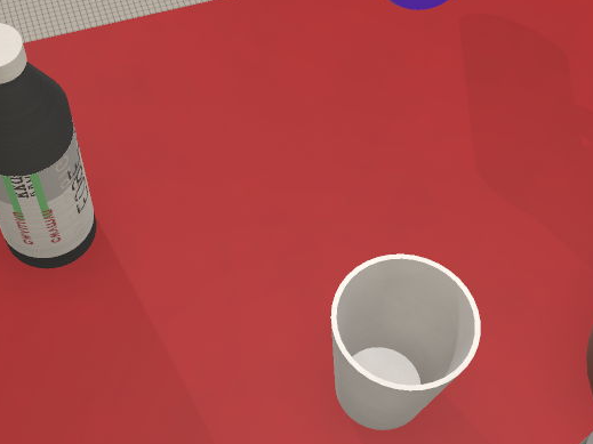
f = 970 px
<question>What's the depth to pixel <328, 348>?
a) 0.623 meters b) 1.083 meters</question>
<answer>a) 0.623 meters</answer>
<question>I'd like to know the distance between pixel <416, 293> and the cup near <399, 338>.
a) 0.080 meters b) 0.022 meters c) 0.033 meters d) 0.052 meters</question>
<answer>d) 0.052 meters</answer>
<question>Give the 3D distance separating pixel <253, 336> and pixel <489, 306>.
a) 0.158 meters b) 0.230 meters c) 0.335 meters d) 0.488 meters</question>
<answer>a) 0.158 meters</answer>
